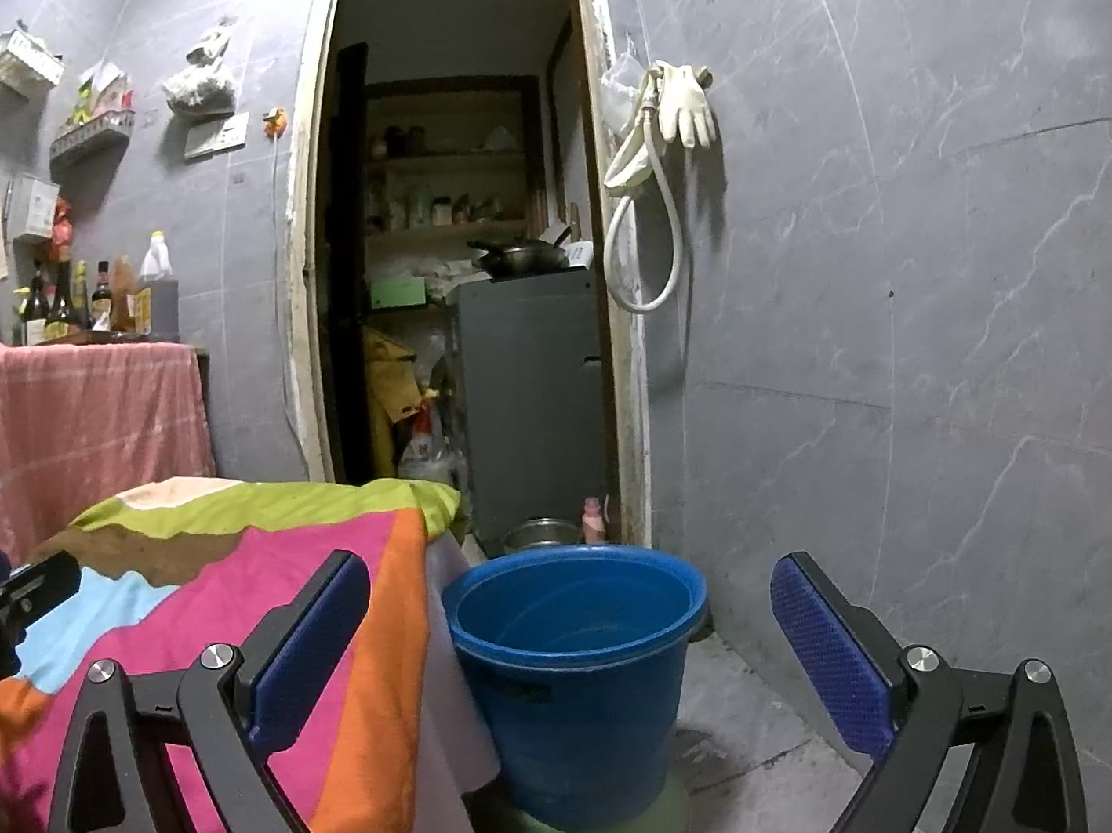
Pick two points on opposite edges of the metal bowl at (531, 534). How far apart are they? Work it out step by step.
Actual span ≈ 21.9 cm
Edges: (503, 538), (580, 527)
Span in pixels = sqrt((580 - 503)^2 + (538 - 527)^2) = 78 px
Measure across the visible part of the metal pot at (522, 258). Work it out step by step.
Actual span ≈ 31.7 cm
Edges: (475, 259), (567, 258)
Span in pixels = sqrt((567 - 475)^2 + (259 - 258)^2) = 92 px
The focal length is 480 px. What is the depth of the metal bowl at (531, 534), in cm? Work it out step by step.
Depth = focal length * actual span / span in pixels = 480 * 21.9 / 78 = 134.8 cm
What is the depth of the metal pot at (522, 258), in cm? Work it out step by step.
Depth = focal length * actual span / span in pixels = 480 * 31.7 / 92 = 165.4 cm
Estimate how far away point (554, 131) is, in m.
1.986
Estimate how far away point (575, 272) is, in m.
1.386
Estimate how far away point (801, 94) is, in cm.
53.0
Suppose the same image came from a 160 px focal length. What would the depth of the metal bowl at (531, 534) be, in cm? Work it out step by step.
Depth = focal length * actual span / span in pixels = 160 * 21.9 / 78 = 44.9 cm
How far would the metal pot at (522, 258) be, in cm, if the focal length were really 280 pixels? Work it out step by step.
Depth = focal length * actual span / span in pixels = 280 * 31.7 / 92 = 96.5 cm
